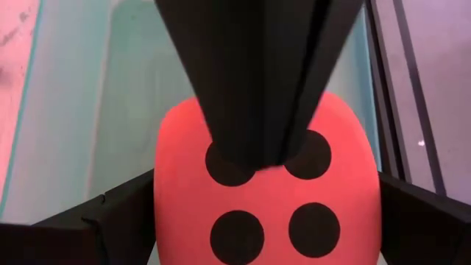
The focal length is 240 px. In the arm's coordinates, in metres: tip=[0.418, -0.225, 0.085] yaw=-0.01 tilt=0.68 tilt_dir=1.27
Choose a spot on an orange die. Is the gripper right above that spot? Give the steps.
Orange die: at (265, 206)
Spot straight below the gripper: (259, 174)
Gap right in the image: about -0.004 m
Gap up in the image: about -0.014 m
Image right, in the arm's axes = (cos(yaw), sin(yaw)) = (cos(-0.01), sin(-0.01)) = (1.000, -0.010)
Image up, in the arm's axes = (-sin(yaw), cos(yaw)) = (0.010, 1.000)
Move = gap right * image right + gap up * image up = -0.004 * (1.000, -0.010) + (-0.014) * (0.010, 1.000) = (-0.004, -0.014) m
New position = tip + move = (0.418, -0.225) + (-0.004, -0.014) = (0.414, -0.239) m
Length of the move = sqrt((-0.004)^2 + (-0.014)^2) = 0.015 m
Lined up (within 0.02 m)? 0.015 < 0.02, so yes
